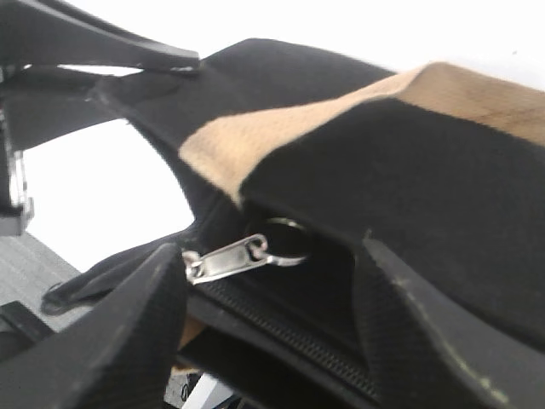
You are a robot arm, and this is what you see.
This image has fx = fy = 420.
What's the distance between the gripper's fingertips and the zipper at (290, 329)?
The fingertips are 2.3 cm from the zipper at (290, 329).

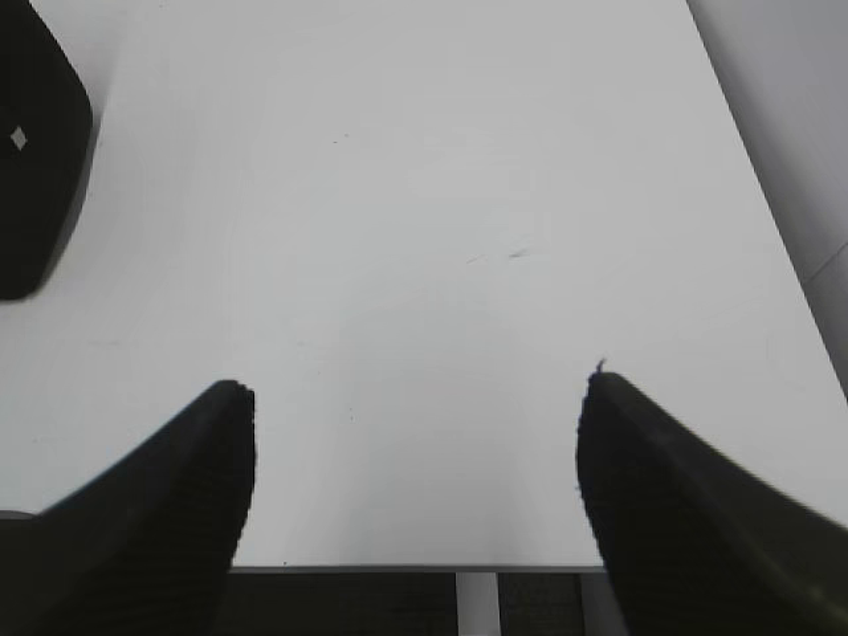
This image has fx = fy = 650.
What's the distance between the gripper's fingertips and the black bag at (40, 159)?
The fingertips are 35.4 cm from the black bag at (40, 159).

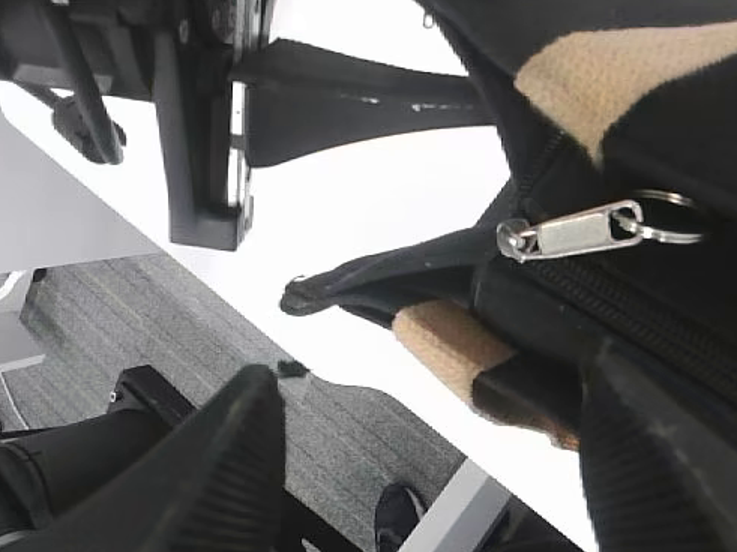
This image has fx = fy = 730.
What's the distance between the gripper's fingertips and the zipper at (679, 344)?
The fingertips are 6.3 cm from the zipper at (679, 344).

